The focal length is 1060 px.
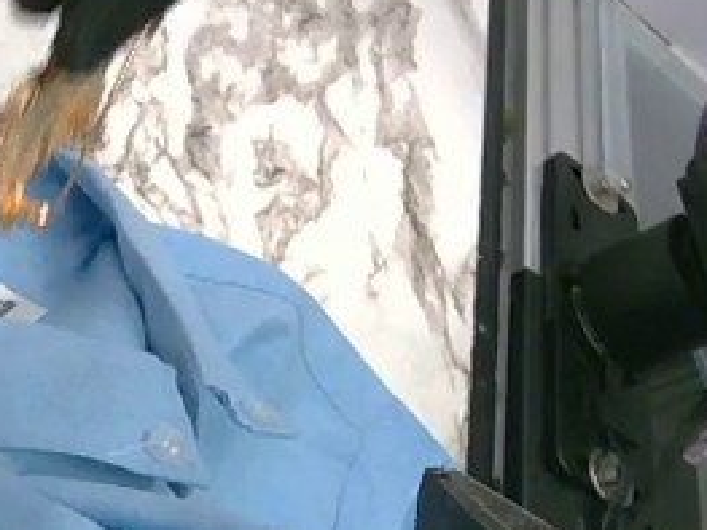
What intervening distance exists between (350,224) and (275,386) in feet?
0.381

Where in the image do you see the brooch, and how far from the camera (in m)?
[28, 146], 0.153 m

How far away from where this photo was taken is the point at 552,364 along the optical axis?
0.511m

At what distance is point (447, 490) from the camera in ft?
0.461

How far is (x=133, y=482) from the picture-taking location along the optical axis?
0.748ft

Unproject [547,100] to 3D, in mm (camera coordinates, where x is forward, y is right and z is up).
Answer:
(642, 107, 92)

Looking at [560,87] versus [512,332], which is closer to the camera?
[512,332]

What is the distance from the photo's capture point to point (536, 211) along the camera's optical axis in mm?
578

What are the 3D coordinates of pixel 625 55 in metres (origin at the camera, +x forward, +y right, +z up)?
(0.742, 0.172, 0.135)

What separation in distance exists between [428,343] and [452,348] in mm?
16

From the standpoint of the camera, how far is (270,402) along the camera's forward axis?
365mm

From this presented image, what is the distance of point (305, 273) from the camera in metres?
0.429

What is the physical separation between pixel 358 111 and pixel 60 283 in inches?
8.58

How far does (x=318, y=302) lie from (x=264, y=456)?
0.083 metres

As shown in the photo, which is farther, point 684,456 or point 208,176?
point 684,456

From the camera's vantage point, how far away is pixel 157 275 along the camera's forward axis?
0.980ft

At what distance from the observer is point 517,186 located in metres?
0.580

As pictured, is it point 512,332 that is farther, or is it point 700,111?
point 700,111
